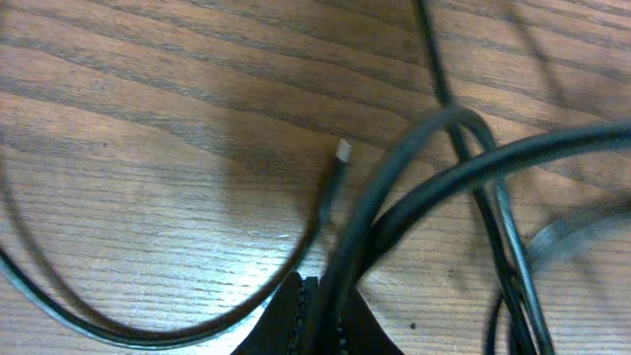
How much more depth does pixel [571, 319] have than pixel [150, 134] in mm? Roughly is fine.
31
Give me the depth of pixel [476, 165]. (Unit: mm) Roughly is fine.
133
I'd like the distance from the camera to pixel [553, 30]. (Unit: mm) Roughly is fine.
135
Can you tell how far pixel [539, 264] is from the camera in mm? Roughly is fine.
147
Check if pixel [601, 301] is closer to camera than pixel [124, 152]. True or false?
False
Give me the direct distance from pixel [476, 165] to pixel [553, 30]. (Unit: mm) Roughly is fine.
67
